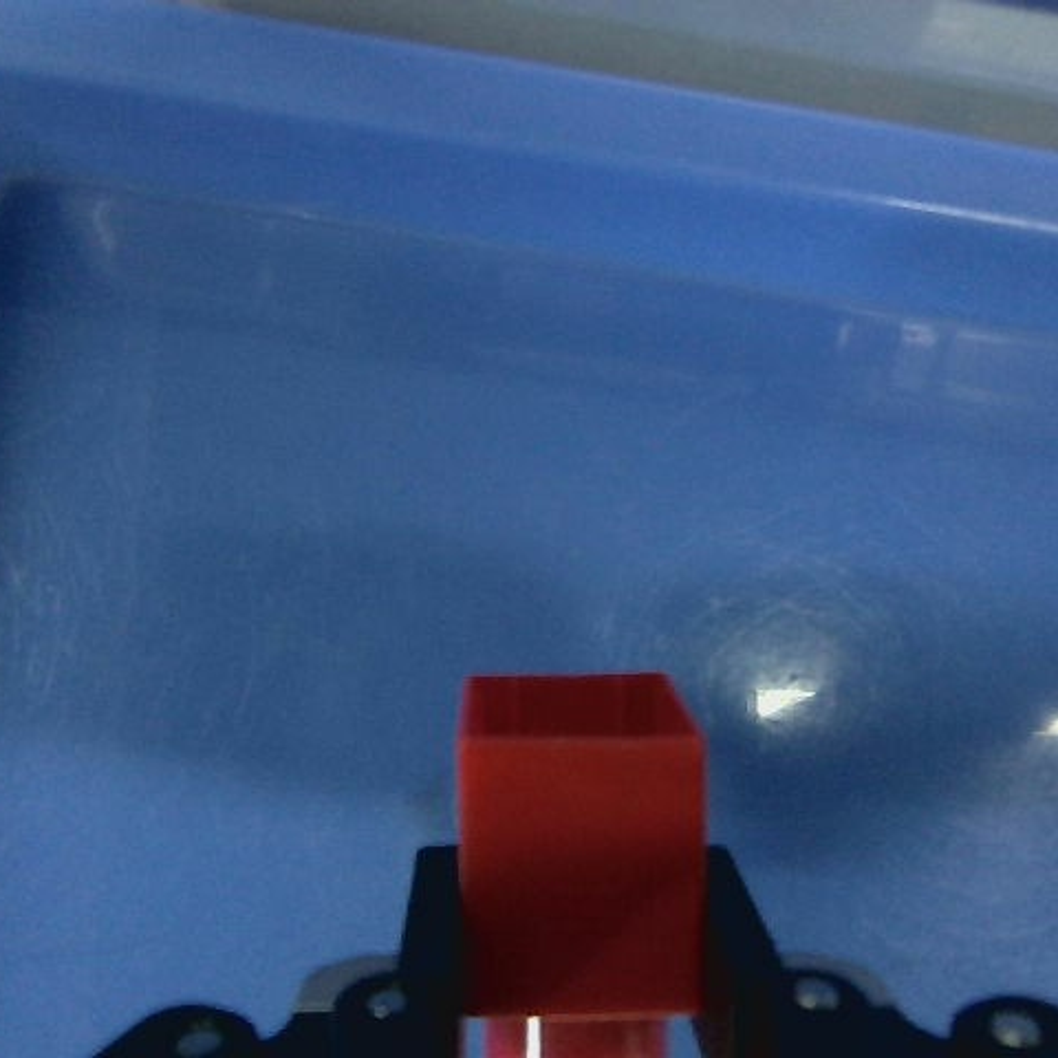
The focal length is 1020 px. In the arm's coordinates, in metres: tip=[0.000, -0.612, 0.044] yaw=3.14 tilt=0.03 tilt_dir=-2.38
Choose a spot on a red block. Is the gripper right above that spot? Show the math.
Red block: at (583, 838)
Where the gripper would land: (582, 898)
Gap right in the picture ≈ -0.001 m
Gap up in the picture ≈ 0.018 m
Picture right, in the arm's axes = (cos(yaw), sin(yaw)) = (cos(3.14), sin(3.14)) = (-1.000, 0.002)
Picture up, in the arm's axes = (-sin(yaw), cos(yaw)) = (-0.002, -1.000)
Move = gap right · picture right + gap up · picture up = -0.001 · (-1.000, 0.002) + 0.018 · (-0.002, -1.000) = (0.001, -0.018) m
New position = tip + move = (0.000, -0.612) + (0.001, -0.018) = (0.001, -0.630) m
Length of the move = √(0.001² + (-0.018)²) = 0.018 m
Lined up (within 0.02 m)? 0.018 < 0.02, so yes
